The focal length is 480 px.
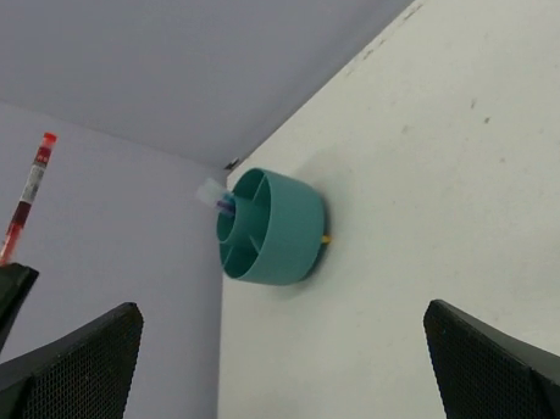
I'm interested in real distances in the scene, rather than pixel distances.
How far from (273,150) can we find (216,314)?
32.6 centimetres

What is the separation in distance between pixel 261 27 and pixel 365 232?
32.6 centimetres

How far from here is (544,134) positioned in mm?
390

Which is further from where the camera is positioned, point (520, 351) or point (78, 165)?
point (78, 165)

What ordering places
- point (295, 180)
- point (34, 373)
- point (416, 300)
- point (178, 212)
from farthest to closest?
point (178, 212) → point (295, 180) → point (416, 300) → point (34, 373)

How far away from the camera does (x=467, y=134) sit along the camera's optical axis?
46.2 cm

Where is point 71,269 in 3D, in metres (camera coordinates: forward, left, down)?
(0.791, 0.345, 0.100)

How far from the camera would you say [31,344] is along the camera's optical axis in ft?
2.380

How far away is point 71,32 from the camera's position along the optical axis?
2.274 feet

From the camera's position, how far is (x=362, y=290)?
538 millimetres

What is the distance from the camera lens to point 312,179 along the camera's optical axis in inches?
27.02

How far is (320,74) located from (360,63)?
0.380ft

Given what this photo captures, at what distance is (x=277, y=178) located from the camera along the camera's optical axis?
23.68 inches

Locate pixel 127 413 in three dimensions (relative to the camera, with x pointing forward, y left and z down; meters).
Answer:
(0.751, 0.246, 0.329)

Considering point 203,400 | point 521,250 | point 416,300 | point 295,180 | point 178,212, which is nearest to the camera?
point 521,250

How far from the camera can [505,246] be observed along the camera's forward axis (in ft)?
1.296

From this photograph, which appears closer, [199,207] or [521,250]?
[521,250]

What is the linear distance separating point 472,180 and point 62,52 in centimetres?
61.2

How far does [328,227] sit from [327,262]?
4.7cm

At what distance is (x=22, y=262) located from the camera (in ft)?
2.486

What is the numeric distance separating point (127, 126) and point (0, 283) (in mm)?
594

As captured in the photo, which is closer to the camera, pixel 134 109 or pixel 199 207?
pixel 134 109

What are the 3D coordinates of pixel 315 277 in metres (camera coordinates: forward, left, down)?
(0.626, -0.046, 0.089)
